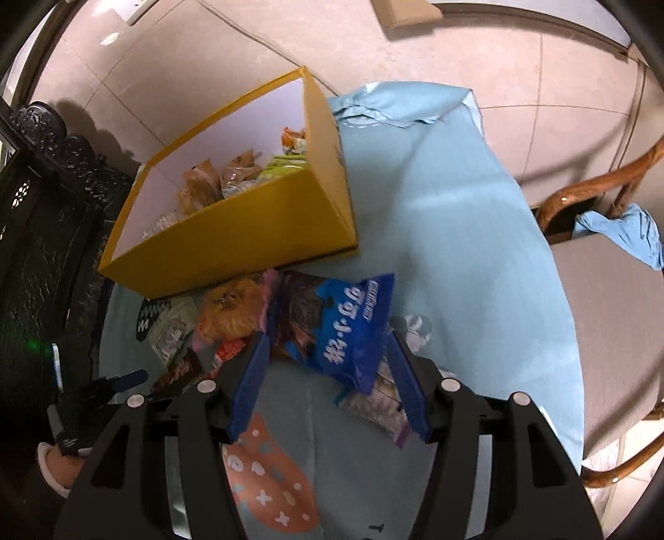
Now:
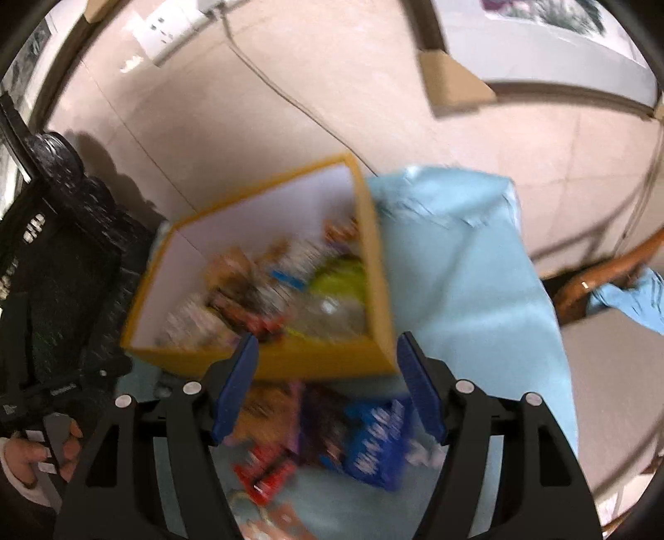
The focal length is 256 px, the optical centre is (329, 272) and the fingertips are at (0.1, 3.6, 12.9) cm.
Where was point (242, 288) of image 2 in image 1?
[210, 197]
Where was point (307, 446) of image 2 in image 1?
[275, 334]
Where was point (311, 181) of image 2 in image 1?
[269, 96]
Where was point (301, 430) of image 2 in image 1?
[271, 316]
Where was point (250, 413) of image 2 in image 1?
[221, 304]
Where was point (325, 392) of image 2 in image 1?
[297, 274]
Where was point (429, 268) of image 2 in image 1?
[387, 161]
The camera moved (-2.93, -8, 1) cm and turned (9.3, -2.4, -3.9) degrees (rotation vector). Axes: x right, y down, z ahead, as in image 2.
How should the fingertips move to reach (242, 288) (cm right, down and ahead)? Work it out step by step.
Same point in image 1: (210, 197)
Lens distortion: too large to triangulate
Estimated depth ≈ 33.5 cm
Right of the camera ≈ -11.8 cm
Down from the camera ≈ 2.1 cm
From the fingertips = (right, down, depth) - fingertips = (-11.8, 2.1, 33.5) - (0.1, 3.6, 12.9) = (-11.9, -1.5, 20.6) cm
Between the fingers? no
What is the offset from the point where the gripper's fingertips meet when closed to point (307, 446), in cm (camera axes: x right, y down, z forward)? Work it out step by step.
Same point in image 1: (275, 334)
Lens distortion: too large to triangulate
Estimated depth ≈ 20.3 cm
Right of the camera ≈ -2.1 cm
Down from the camera ≈ 16.6 cm
From the fingertips = (right, down, depth) - fingertips = (-2.1, 16.6, 20.3) - (0.1, 3.6, 12.9) = (-2.2, 13.0, 7.4) cm
Between the fingers? no
